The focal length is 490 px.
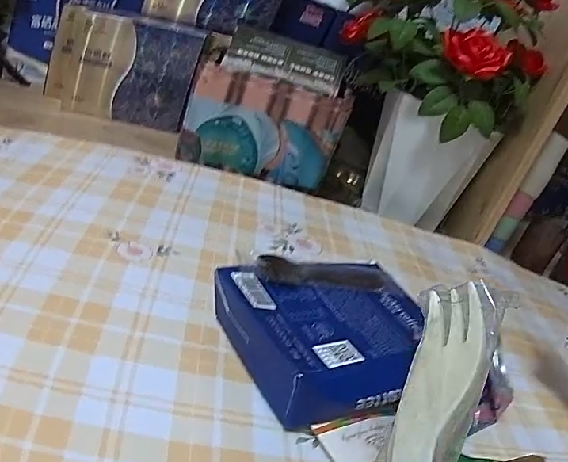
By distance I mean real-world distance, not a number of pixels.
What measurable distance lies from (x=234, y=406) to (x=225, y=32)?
24.51 inches

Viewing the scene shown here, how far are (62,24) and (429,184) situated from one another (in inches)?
25.69

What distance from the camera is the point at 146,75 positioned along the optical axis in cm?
71.6

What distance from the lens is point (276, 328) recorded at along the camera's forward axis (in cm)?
29.2

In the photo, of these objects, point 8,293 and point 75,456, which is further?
point 8,293

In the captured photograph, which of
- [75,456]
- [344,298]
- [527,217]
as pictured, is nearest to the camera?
[75,456]

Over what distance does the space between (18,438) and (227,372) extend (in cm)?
14.2

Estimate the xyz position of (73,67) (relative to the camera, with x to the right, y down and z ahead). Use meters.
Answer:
(-0.352, -0.279, 0.718)

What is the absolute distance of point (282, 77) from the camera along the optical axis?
0.701m

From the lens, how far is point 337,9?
773 mm

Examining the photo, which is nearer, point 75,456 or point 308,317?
point 75,456

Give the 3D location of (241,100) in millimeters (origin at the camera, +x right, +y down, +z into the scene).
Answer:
(-57, -162, 589)

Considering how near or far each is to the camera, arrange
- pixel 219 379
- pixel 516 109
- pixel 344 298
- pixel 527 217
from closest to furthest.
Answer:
pixel 219 379 < pixel 344 298 < pixel 516 109 < pixel 527 217

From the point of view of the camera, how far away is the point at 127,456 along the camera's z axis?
22.8 cm

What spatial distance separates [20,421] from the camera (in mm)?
223

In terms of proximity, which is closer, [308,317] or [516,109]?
[308,317]

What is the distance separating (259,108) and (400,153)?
199mm

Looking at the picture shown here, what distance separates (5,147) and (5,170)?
0.220 ft

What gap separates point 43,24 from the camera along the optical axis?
0.764 meters

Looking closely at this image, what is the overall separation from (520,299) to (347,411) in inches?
15.71

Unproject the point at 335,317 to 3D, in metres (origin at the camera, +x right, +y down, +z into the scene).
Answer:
(0.035, 0.058, 0.326)

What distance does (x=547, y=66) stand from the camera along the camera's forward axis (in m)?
0.603

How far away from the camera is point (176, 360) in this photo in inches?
11.88
